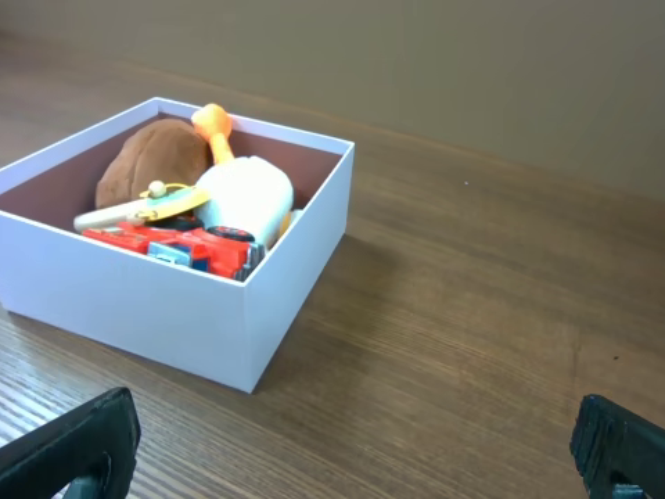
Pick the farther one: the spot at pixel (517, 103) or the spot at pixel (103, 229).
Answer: The spot at pixel (517, 103).
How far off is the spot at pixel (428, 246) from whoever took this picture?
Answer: 41.6 centimetres.
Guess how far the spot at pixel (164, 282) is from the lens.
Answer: 23.7 centimetres.
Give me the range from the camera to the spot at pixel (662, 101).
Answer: 47.4 centimetres.
